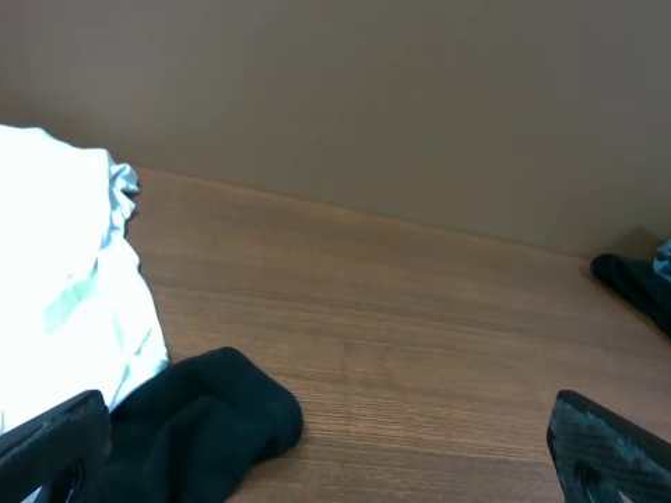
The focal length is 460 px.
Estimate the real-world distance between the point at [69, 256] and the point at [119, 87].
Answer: 26.6 centimeters.
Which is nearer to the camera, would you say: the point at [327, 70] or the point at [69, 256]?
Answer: The point at [69, 256].
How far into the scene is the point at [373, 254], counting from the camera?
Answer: 52.0 centimeters.
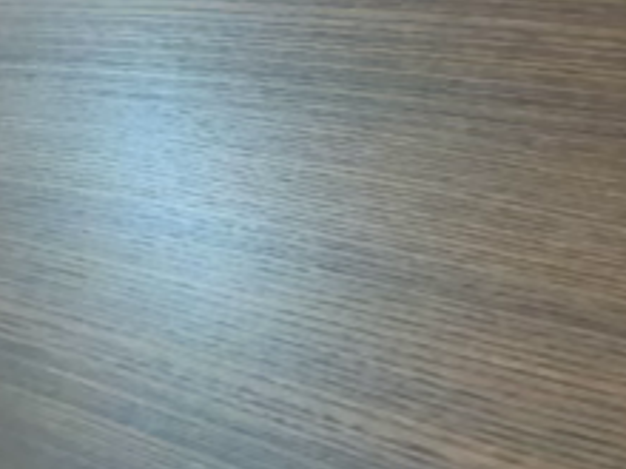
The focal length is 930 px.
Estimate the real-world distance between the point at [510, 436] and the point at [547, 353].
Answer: 2.6 centimeters.
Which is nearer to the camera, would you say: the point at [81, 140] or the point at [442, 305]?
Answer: The point at [442, 305].
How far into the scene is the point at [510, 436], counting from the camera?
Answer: 27.0 centimeters.
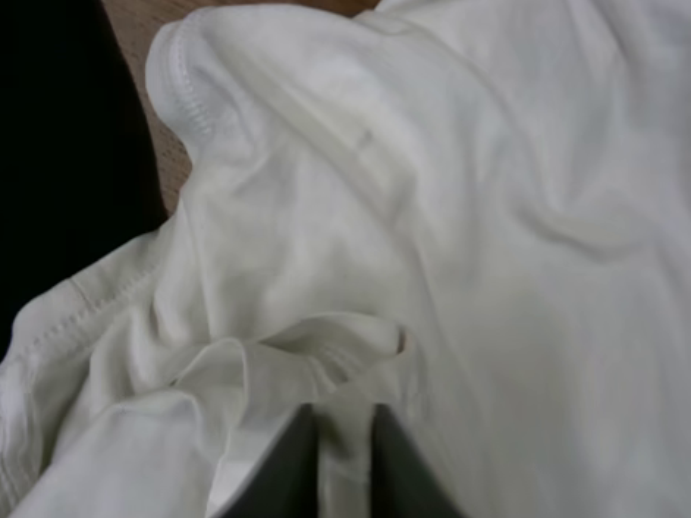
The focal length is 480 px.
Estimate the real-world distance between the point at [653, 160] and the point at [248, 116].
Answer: 16.6 centimeters.
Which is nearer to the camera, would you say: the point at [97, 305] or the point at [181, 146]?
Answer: The point at [97, 305].
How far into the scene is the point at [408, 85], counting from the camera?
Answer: 16.5 centimeters.
